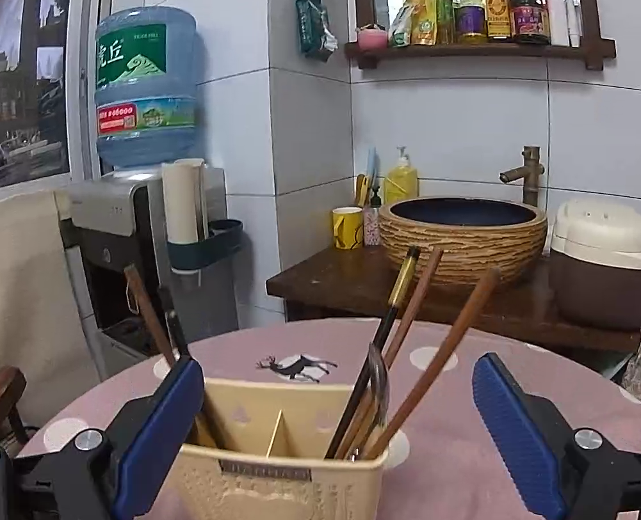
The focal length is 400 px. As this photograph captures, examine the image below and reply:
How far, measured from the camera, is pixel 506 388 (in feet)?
0.31

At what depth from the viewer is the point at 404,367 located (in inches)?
20.80

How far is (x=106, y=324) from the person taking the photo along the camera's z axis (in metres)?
0.99

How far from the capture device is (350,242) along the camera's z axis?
109.5 cm

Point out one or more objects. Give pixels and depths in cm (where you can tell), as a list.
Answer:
- rice cooker [603,256]: 50.1 cm
- metal spoon [377,384]
- woven basin [462,236]: 68.0 cm
- water dispenser [145,198]
- cream plastic utensil caddy [292,499]: 20.0 cm
- pink dotted table [579,389]: 41.9 cm

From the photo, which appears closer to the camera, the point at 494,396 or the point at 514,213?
the point at 494,396

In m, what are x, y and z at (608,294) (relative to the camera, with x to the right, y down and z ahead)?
(0.465, 0.059, 0.512)

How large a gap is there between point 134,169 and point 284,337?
1.809 feet

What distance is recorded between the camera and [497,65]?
904mm

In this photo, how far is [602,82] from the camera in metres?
0.76

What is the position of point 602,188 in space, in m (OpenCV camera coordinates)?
(0.761, -0.192, 0.853)

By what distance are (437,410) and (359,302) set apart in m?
0.37

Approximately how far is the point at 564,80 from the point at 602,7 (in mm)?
263

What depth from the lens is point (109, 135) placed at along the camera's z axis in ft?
2.56

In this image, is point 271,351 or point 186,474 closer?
point 186,474

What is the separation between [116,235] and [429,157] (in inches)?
33.74

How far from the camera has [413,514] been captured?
0.961 ft

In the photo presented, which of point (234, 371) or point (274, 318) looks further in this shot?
point (274, 318)
